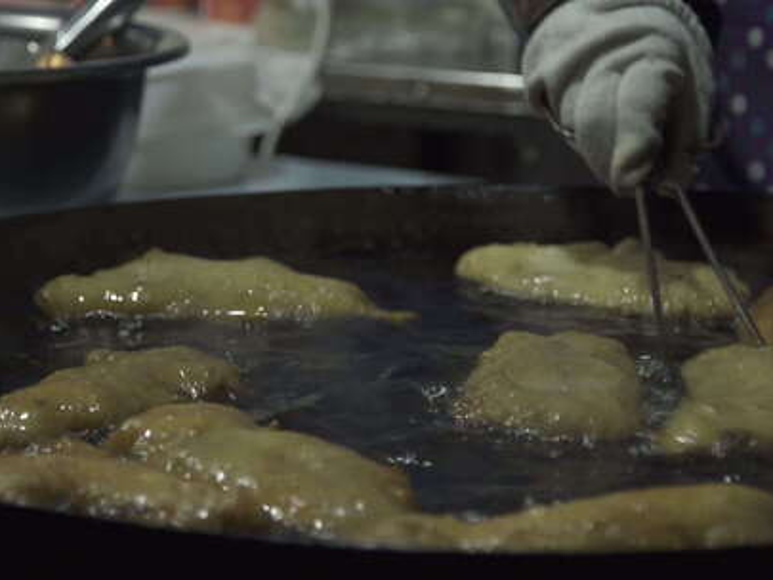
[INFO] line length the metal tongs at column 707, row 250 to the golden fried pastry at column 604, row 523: 0.3 metres
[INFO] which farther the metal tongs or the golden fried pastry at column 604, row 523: The metal tongs
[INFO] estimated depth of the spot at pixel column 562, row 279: 1.4 metres
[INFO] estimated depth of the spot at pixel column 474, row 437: 1.2 metres
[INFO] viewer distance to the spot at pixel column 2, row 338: 1.3 metres
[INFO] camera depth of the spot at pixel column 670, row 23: 1.4 metres
